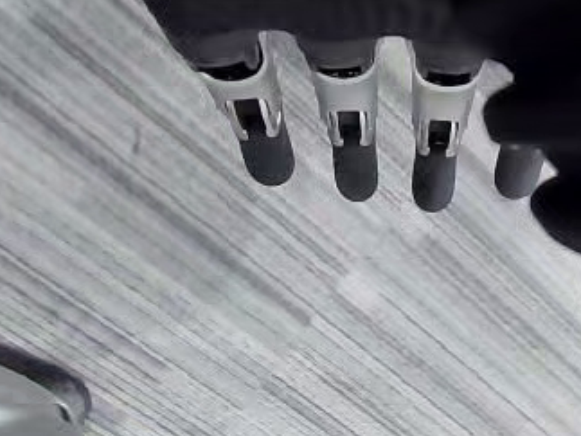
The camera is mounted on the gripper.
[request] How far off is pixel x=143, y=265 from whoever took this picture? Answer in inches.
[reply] Roughly 23.1 inches.
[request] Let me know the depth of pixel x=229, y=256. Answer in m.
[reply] That's 0.603 metres.
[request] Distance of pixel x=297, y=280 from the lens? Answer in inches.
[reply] Depth: 24.3 inches.
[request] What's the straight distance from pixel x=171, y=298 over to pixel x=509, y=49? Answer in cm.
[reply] Around 55.4 centimetres.
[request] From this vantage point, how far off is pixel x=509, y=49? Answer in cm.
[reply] I'd estimate 6.5 centimetres.
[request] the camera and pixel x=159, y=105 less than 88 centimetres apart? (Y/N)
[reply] Y
